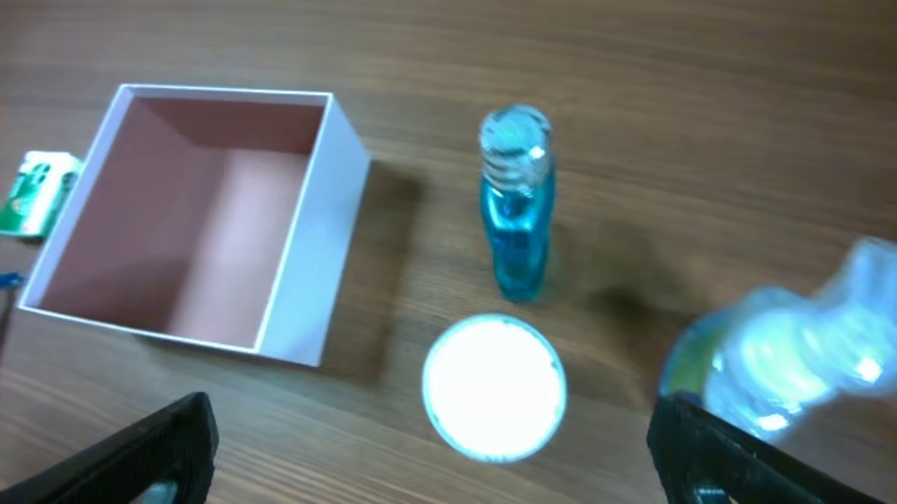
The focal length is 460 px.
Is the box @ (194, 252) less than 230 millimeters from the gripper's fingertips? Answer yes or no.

No

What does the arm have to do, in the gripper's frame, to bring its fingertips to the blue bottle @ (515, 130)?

Right 31 millimeters, up 36 millimeters, forward 135 millimeters

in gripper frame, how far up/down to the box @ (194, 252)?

Down 102 millimeters

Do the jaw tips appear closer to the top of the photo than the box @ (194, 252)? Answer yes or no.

No

